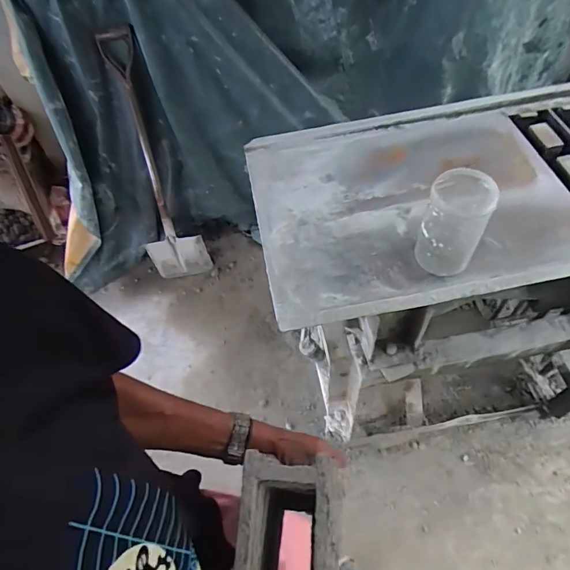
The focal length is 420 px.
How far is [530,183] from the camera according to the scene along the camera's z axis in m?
0.880

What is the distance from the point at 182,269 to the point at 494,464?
137.6cm

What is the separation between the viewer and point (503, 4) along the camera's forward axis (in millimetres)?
1424

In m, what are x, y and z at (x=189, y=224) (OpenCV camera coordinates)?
(-0.448, -0.283, 1.968)

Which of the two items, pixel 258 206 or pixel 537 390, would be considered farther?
pixel 537 390

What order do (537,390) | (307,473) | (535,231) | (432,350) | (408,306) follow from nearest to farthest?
(307,473) < (408,306) < (535,231) < (432,350) < (537,390)

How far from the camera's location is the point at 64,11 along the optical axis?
4.584ft

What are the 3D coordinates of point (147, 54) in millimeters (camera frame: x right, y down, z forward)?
(-468, -784, 1425)

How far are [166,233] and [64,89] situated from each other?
0.613m

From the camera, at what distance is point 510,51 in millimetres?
1600

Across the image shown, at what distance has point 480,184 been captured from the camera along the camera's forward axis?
663 millimetres

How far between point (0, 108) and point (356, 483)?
2.215 metres

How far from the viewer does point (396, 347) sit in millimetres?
877

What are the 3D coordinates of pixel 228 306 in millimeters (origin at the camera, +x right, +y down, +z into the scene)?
(-242, 92, 1784)

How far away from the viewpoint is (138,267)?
6.317ft

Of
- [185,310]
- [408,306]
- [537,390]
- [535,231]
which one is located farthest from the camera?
[185,310]

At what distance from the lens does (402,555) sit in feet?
3.970

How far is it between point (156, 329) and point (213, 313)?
0.796 feet

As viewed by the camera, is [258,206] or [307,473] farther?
[258,206]

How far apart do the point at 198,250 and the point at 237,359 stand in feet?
1.593

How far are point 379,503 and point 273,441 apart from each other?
99.8 cm

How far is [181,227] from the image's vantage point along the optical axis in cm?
200.5

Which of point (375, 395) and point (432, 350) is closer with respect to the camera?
point (432, 350)
